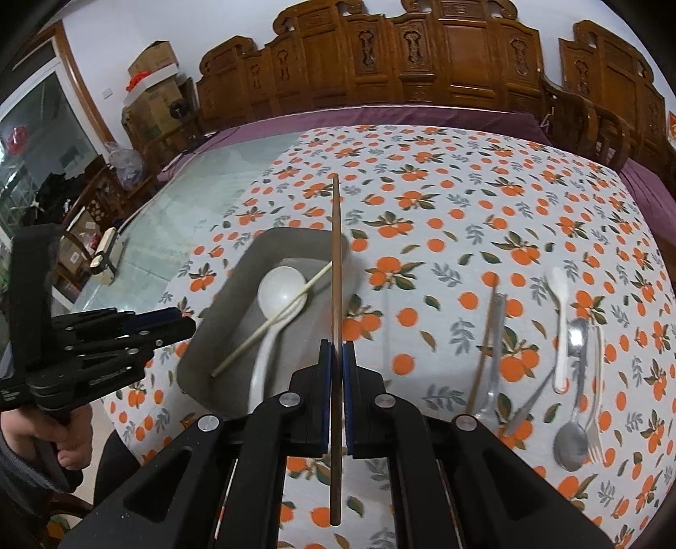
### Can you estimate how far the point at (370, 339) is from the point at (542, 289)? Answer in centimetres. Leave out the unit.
20.4

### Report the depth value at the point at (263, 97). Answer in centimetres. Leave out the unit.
121.5

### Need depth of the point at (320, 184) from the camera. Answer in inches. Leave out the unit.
17.1

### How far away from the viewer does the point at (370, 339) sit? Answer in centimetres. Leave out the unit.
24.7

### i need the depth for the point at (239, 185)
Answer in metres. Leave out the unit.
0.532

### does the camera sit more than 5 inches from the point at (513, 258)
Yep.

